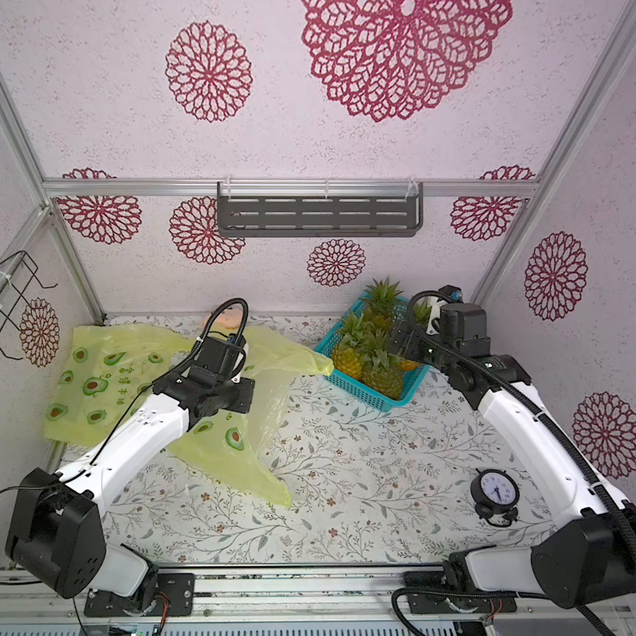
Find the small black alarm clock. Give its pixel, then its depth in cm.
(493, 493), 85.8 cm
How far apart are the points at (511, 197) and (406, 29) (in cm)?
49.2
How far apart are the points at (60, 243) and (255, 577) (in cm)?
93.7
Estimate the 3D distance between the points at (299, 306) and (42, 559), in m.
0.97
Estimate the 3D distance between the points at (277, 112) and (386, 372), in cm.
62.3
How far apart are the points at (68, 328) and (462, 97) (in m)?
1.10
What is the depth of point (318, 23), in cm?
72.2
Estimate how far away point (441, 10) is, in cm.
71.0
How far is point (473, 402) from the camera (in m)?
0.57
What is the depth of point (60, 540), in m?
0.42
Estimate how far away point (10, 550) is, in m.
0.45
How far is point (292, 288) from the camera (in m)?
1.23
